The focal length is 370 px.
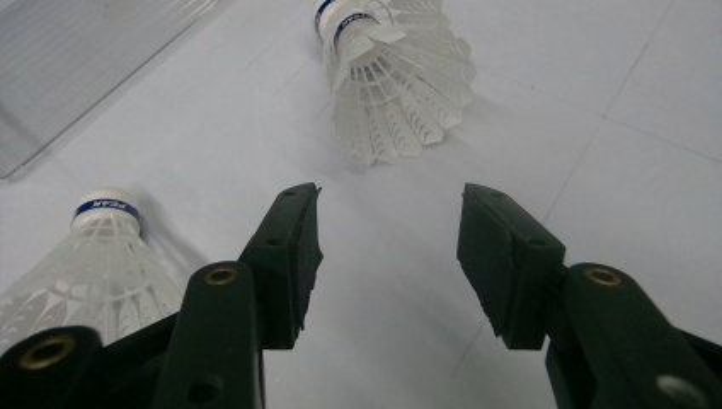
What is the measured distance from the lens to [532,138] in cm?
17.2

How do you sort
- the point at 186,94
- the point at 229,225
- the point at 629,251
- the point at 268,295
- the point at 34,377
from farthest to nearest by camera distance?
the point at 186,94 → the point at 229,225 → the point at 629,251 → the point at 268,295 → the point at 34,377

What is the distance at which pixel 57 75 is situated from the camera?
9.37 inches

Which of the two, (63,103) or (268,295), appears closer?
(268,295)

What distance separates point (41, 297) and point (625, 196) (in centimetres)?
23.8

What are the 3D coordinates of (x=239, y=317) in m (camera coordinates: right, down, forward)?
(-0.020, 0.019, 0.060)

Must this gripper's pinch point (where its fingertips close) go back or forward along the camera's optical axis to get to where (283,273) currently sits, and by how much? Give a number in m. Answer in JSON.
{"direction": "back", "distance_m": 0.040}

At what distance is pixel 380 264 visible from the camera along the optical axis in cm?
15.6

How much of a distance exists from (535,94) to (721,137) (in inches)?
3.06

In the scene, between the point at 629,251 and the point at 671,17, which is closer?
the point at 629,251

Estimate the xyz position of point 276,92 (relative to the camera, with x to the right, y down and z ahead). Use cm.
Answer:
(-4.7, -6.2, 20.7)

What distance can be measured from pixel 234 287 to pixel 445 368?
0.321ft

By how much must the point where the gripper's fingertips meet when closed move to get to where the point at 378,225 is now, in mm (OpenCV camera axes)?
(-1, 3, 51)

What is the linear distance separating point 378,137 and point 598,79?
0.113 meters

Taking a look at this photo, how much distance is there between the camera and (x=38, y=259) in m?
0.180

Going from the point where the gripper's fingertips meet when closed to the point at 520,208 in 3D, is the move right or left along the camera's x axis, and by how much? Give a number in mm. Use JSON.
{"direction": "right", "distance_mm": 29}

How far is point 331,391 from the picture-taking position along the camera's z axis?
137mm

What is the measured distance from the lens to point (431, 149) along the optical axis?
177 millimetres

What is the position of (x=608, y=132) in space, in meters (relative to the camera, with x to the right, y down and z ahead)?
(0.114, -0.033, 0.169)

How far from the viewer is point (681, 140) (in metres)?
0.162

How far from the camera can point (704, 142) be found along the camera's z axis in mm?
160

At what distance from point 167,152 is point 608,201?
8.44 inches

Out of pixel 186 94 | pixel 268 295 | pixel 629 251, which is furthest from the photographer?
pixel 186 94

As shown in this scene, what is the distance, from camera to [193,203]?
0.596 ft

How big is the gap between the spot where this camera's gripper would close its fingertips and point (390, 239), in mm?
49

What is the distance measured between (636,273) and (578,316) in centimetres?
10.4
